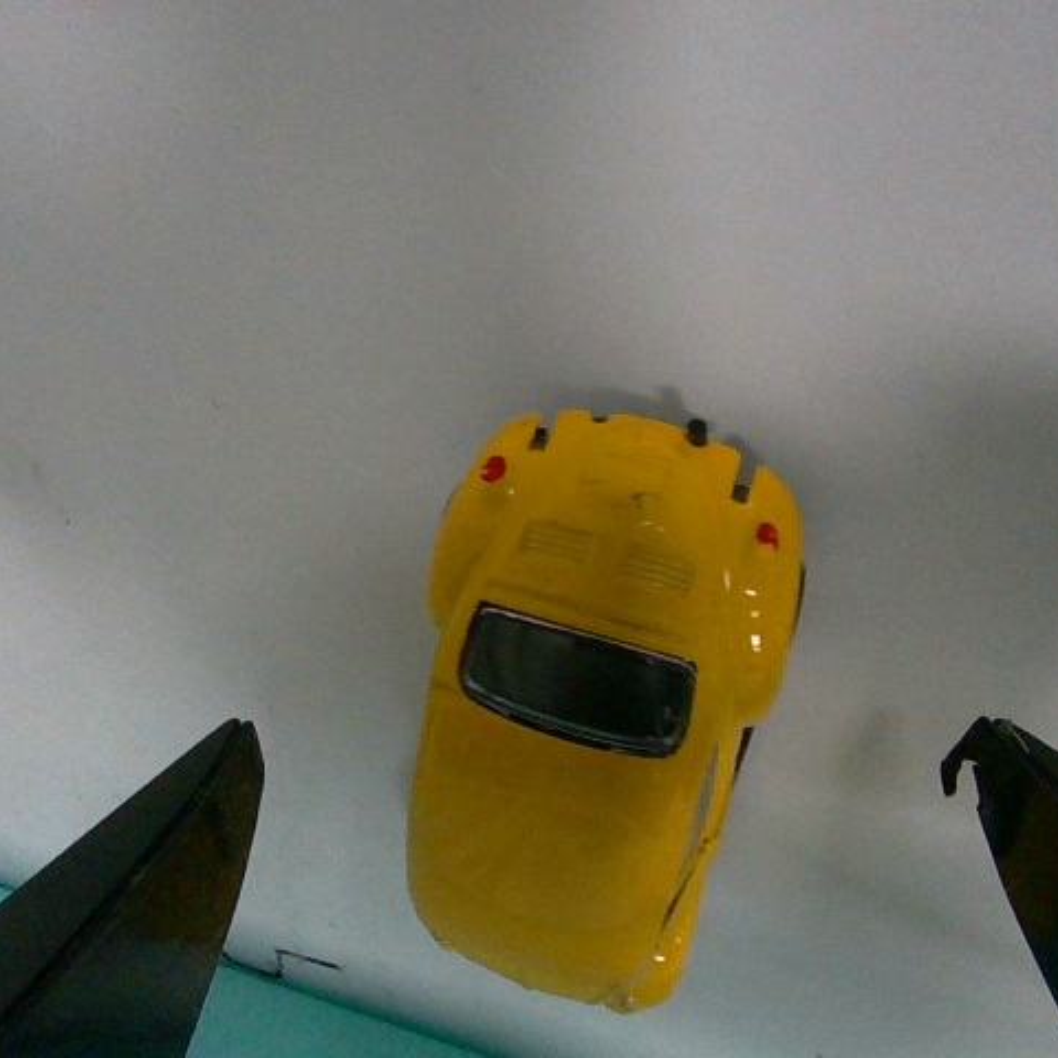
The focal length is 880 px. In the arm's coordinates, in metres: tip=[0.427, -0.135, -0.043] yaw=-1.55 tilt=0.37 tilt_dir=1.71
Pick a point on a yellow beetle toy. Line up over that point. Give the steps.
Yellow beetle toy: at (594, 752)
Where the gripper would land: (598, 726)
Error right in the image ≈ 0.001 m
Error up in the image ≈ 0.002 m
Image right, in the arm's axes = (cos(yaw), sin(yaw)) = (cos(-1.55), sin(-1.55)) = (0.021, -1.000)
Image up, in the arm's axes = (-sin(yaw), cos(yaw)) = (1.000, 0.021)
Move = error right × image right + error up × image up = 0.001 × (0.021, -1.000) + 0.002 × (1.000, 0.021) = (0.002, -0.001) m
Target = tip + move = (0.427, -0.135) + (0.002, -0.001) = (0.429, -0.136) m
Length of the move = √(0.002² + (-0.001)²) = 0.002 m
Lined up already (within 0.02 m)? 0.002 < 0.02, so yes
